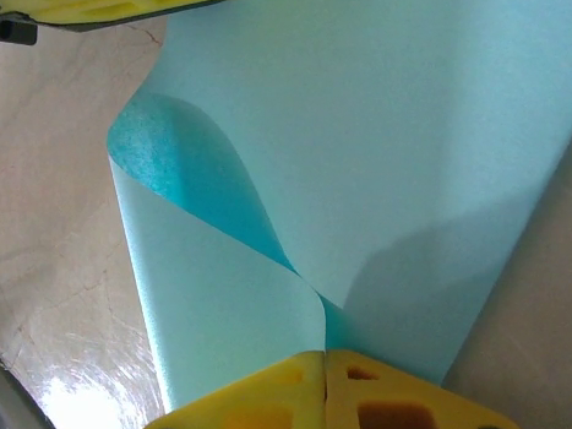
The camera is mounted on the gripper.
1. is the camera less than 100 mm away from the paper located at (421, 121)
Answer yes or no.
Yes
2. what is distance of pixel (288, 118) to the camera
Roughly 96 mm
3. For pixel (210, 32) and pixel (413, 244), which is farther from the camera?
Pixel (210, 32)
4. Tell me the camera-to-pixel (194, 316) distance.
Roughly 119 mm
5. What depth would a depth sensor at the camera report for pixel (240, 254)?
Roughly 108 mm
